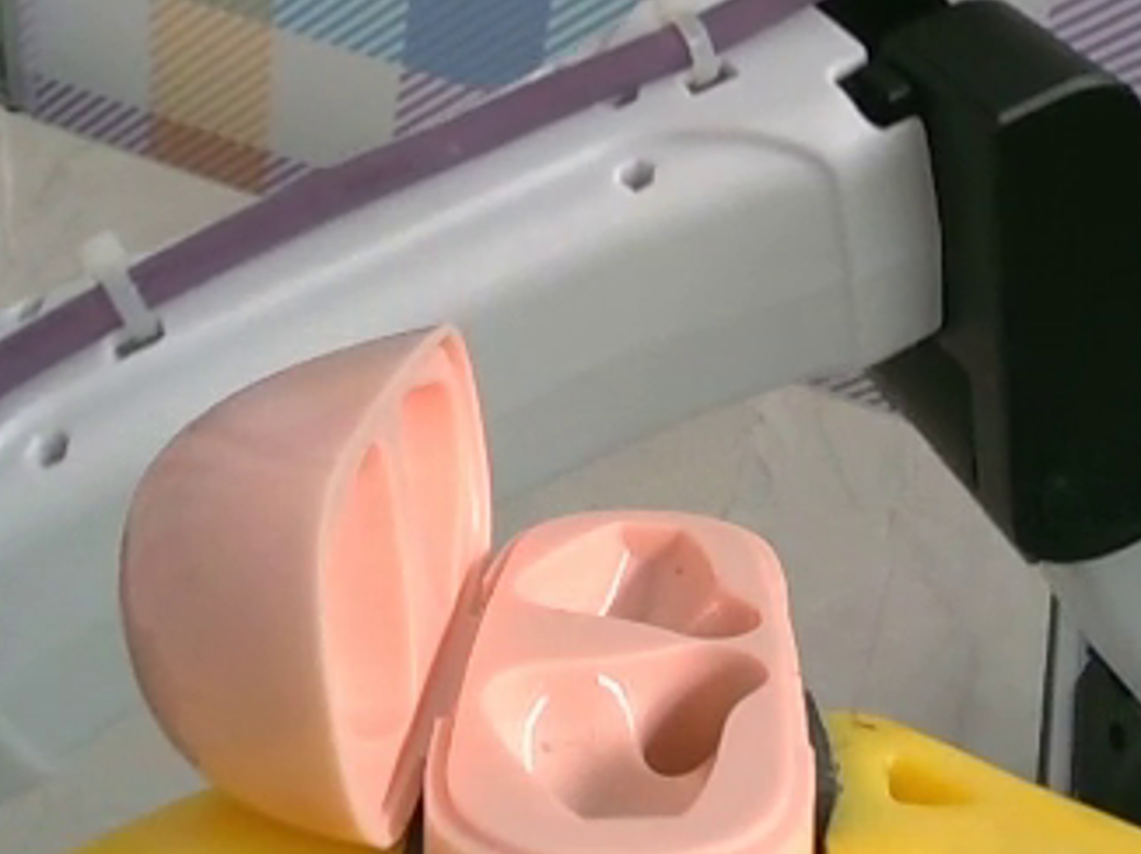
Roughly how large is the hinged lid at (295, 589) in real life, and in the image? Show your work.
Real size ≈ 2.6 cm
Edge pixels: (246, 802), (351, 349)
Apparent size = sqrt((351 - 246)^2 + (802 - 349)^2) = 465 px
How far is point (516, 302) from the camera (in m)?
0.203
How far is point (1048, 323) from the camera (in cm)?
21.9
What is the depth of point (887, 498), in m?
0.700
